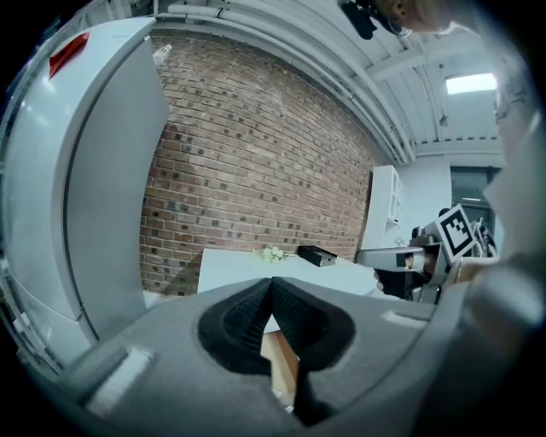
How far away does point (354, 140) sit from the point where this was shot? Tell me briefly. The z-distance from the camera to point (354, 140) is 1295 mm.
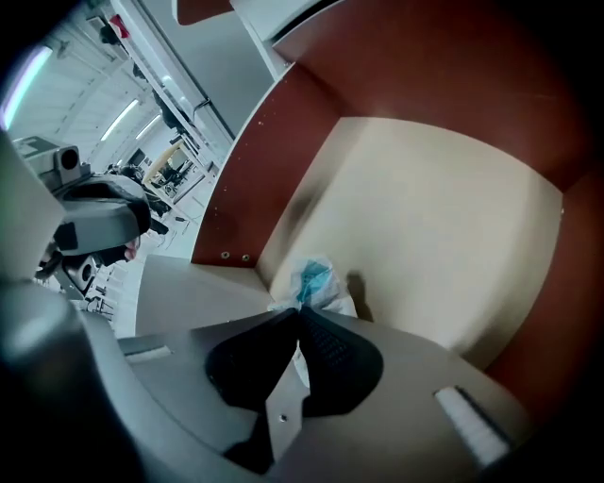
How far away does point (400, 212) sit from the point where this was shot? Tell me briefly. The z-distance from the camera to point (400, 212) is 106 mm.
